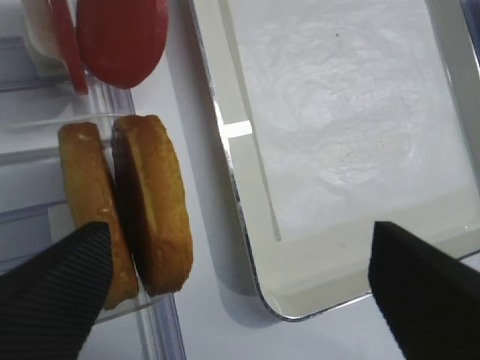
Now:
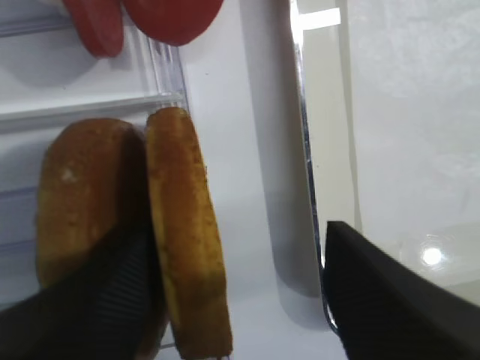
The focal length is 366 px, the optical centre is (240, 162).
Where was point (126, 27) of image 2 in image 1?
[86, 87]
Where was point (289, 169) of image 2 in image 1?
[216, 186]
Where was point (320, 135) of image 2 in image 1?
[236, 158]
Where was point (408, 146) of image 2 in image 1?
[299, 164]
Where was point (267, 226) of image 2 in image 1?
[204, 234]
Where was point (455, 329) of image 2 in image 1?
on the gripper
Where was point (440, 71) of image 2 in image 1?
[310, 112]
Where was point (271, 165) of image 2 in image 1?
[202, 183]
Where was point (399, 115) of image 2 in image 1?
[289, 142]
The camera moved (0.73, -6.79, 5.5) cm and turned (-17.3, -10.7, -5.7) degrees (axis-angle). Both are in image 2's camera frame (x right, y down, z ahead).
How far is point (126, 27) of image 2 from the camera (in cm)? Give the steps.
In image 1: (86, 87)
Lens distortion: small
Without the rotation = (86, 87) rotated by (17.3, 10.7, 5.7) degrees = (163, -44)
Disparity in y = -44 - 27 = -71 px
Pixels from centre = -44 - 162 = -206 px
Depth = (focal length * move down - pixels from centre * move ahead) / disparity = (366 * (-6.79) - (-206) * 5.5) / (-71) = (-2485.14 - (-1133)) / (-71) = -1352.14 / (-71) = 19.0 cm
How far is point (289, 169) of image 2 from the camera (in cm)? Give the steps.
In image 1: (216, 186)
Lens distortion: small
Without the rotation = (216, 186) rotated by (17.3, 10.7, 5.7) degrees = (289, 74)
Disparity in y = 74 - 169 = -95 px
Pixels from centre = 74 - 162 = -88 px
Depth = (focal length * move down - pixels from centre * move ahead) / disparity = (366 * (-6.79) - (-88) * 5.5) / (-95) = (-2485.14 - (-484)) / (-95) = -2001.14 / (-95) = 21.1 cm
